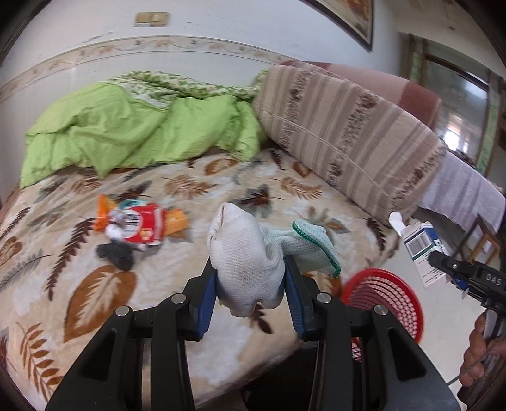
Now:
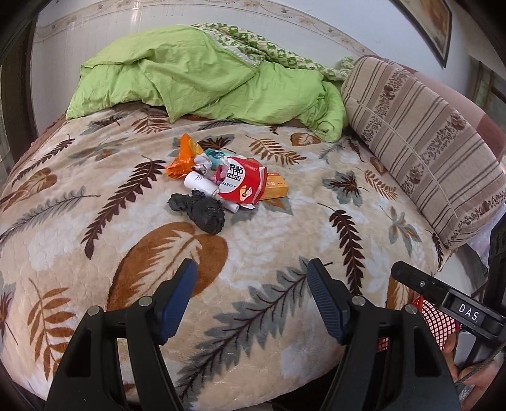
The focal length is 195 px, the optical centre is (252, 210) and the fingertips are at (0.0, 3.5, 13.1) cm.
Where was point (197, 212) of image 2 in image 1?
[112, 256]
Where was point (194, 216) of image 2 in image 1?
[111, 260]
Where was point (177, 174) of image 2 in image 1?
[101, 228]
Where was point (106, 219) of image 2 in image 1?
[58, 272]
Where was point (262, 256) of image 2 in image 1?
[163, 282]
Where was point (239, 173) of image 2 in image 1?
[137, 219]
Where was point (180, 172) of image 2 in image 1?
[102, 226]
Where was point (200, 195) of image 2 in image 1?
[115, 242]
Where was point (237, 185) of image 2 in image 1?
[137, 229]
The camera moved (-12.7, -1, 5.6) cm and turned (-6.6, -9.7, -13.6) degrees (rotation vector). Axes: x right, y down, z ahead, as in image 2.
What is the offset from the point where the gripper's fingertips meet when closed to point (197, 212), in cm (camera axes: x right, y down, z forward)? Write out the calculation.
In image 1: (112, 256)
Lens distortion: too large to triangulate
Estimated depth: about 24.5 cm
Right of the camera: about -7.2 cm
Down from the camera: about 0.1 cm
Offset = (right, down, depth) - fingertips = (-7.2, 0.1, 24.5) - (0.0, 3.5, 13.1) = (-7.2, -3.4, 11.4) cm
Between the fingers? no
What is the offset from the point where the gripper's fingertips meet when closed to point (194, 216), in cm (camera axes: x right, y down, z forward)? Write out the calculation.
In image 1: (111, 260)
Lens distortion: too large to triangulate
Estimated depth: about 24.7 cm
Right of the camera: about -7.7 cm
Down from the camera: about 0.8 cm
Offset = (right, down, depth) - fingertips = (-7.7, 0.8, 24.7) - (0.0, 3.5, 13.1) = (-7.7, -2.7, 11.6) cm
Between the fingers? no
